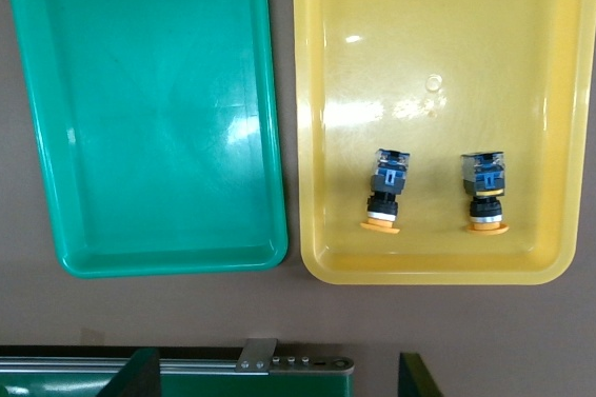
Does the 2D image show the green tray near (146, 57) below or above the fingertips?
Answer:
above
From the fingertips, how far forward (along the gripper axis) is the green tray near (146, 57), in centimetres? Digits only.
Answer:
27.9
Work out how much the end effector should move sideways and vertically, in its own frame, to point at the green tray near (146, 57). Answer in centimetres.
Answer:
left: 15.5, up: 19.1
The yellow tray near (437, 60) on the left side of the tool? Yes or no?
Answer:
no
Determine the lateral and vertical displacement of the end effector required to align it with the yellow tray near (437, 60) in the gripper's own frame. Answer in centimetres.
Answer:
right: 13.7, up: 18.1
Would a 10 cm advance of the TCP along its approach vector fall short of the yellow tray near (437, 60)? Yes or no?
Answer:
yes
